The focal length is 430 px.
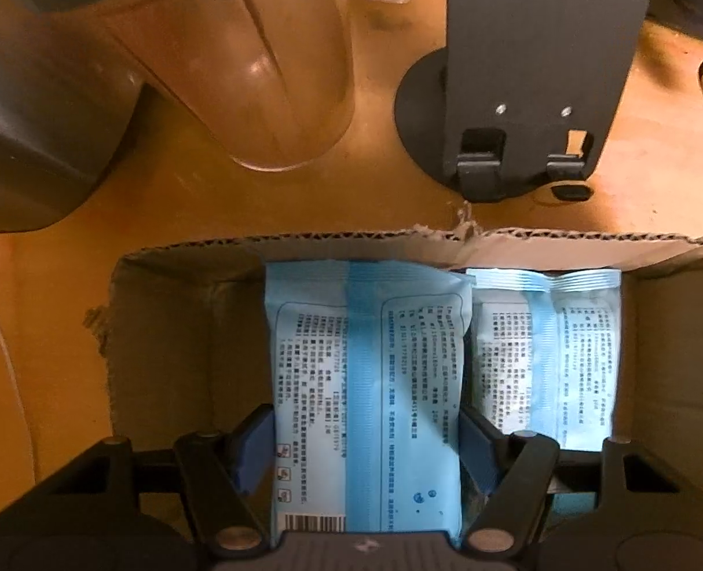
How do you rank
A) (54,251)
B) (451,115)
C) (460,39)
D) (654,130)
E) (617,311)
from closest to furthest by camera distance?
(460,39) → (451,115) → (617,311) → (654,130) → (54,251)

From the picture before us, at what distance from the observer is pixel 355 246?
5.28 inches

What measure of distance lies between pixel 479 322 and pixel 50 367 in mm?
241

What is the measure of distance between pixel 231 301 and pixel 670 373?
0.207 metres

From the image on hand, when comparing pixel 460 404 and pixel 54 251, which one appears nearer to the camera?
pixel 460 404

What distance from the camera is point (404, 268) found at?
141mm

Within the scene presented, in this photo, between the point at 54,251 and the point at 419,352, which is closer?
the point at 419,352

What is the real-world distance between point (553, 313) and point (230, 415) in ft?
0.501

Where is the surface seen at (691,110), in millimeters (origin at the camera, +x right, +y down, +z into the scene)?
(213, -116, 192)

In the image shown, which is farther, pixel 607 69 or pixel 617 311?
pixel 617 311

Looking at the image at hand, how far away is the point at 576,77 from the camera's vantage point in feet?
0.386

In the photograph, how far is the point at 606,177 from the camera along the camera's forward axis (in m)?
0.193

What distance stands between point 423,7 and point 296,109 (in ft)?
0.444

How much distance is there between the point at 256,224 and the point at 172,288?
5.6cm

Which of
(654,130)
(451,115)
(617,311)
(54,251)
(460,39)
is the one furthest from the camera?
(54,251)

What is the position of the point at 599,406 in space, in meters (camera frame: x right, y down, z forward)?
(0.105, 0.050, 0.155)

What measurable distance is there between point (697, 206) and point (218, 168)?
270 mm

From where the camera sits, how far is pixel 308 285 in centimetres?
14.1

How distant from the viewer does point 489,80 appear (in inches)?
4.83

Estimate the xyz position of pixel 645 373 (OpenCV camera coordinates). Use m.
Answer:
(0.141, 0.041, 0.168)

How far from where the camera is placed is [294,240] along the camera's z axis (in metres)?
0.130

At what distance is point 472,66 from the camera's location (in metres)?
0.118

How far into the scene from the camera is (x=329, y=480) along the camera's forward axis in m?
0.124
